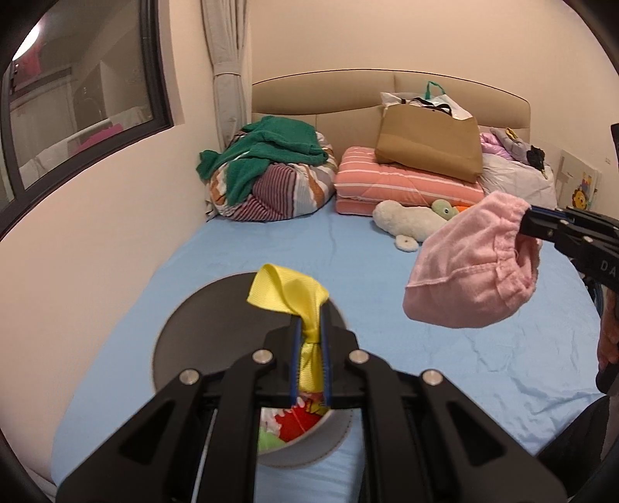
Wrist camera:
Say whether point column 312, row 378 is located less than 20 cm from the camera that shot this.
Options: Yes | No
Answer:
Yes
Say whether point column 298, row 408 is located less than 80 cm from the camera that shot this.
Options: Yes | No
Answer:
Yes
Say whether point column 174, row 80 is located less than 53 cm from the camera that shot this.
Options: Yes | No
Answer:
No
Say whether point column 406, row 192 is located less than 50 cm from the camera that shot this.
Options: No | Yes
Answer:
No
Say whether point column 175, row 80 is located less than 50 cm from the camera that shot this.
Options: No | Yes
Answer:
No
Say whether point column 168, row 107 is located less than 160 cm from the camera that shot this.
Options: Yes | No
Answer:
Yes
